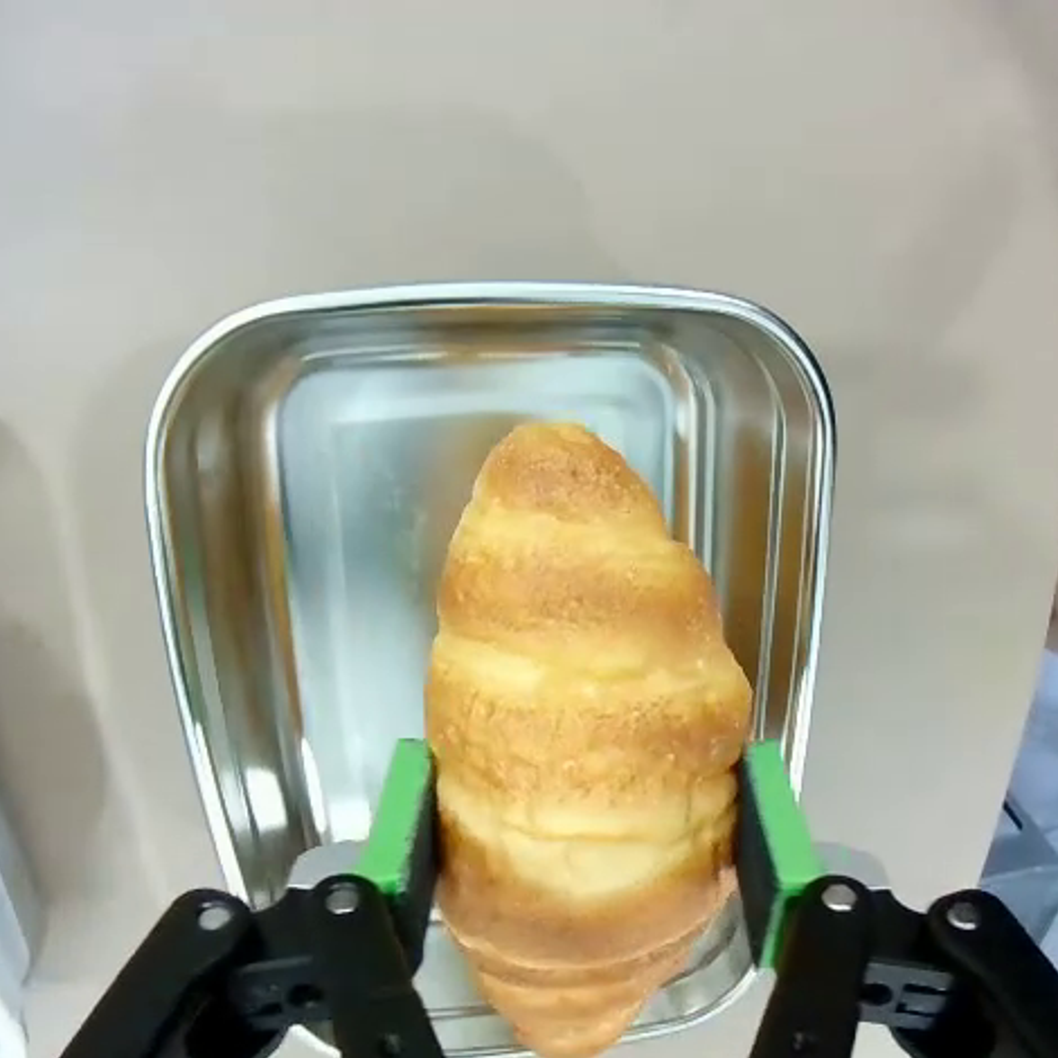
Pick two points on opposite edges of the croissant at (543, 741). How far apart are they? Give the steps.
Actual span ≈ 5.2 cm
Opposite edges: (428, 741), (743, 741)
Apparent span = 743 - 428 = 315 px
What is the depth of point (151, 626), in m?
0.19
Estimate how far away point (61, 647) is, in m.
0.18
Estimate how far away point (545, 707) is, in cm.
11.9
